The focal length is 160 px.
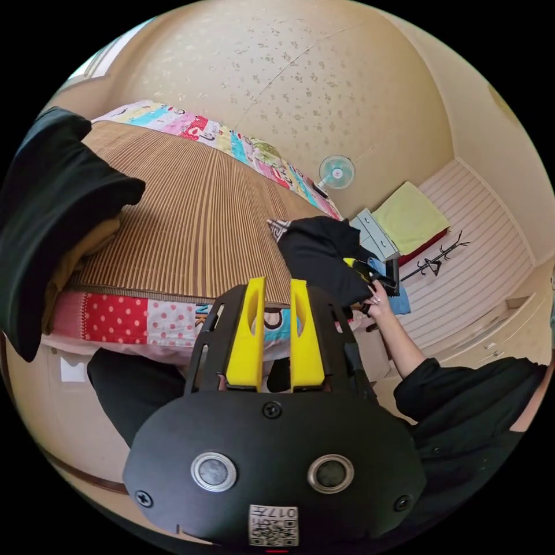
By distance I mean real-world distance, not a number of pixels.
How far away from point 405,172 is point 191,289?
3.273m

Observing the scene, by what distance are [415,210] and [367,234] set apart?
36.87 inches

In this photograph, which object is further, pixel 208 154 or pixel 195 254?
pixel 208 154

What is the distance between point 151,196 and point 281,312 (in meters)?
0.481

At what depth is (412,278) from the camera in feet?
7.124

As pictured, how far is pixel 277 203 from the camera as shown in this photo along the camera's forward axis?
2.720 ft

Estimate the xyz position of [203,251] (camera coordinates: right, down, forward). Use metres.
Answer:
(-0.182, -0.075, 0.364)

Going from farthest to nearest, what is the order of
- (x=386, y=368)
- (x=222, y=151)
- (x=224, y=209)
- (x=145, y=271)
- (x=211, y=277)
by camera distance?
(x=386, y=368) → (x=222, y=151) → (x=224, y=209) → (x=211, y=277) → (x=145, y=271)

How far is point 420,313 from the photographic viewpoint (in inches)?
80.66

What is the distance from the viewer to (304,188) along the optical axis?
1.442 metres

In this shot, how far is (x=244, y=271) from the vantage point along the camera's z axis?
415 mm

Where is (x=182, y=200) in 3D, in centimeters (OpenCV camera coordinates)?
(-28.6, -24.1, 39.5)

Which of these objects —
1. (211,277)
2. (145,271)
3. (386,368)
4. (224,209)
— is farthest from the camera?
(386,368)

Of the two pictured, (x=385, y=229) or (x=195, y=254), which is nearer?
(x=195, y=254)

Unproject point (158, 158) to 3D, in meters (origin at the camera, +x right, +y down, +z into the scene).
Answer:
(-0.472, -0.482, 0.411)

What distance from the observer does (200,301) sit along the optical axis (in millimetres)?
299

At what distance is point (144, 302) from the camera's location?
226 mm

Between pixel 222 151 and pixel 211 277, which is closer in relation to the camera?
pixel 211 277

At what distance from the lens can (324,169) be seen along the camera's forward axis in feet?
5.093

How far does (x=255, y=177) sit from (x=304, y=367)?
103.5 cm

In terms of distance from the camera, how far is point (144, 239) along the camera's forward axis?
271 millimetres

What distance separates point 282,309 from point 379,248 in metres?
2.411

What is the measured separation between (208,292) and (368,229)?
2.727 m
